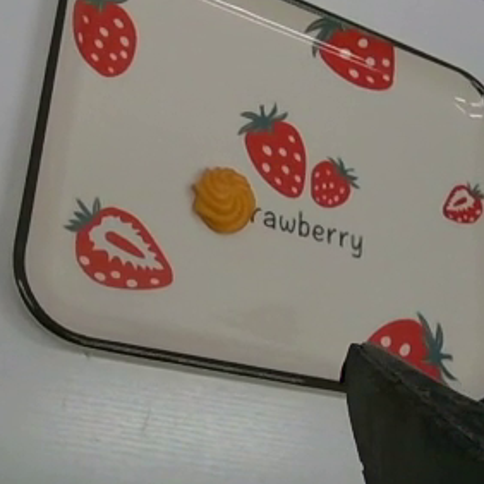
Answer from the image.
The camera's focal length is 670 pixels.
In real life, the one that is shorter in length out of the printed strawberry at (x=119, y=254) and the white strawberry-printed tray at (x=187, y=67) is the printed strawberry.
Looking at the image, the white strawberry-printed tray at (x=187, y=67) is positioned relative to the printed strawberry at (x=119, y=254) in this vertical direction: up.
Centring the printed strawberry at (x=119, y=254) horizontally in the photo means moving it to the right.
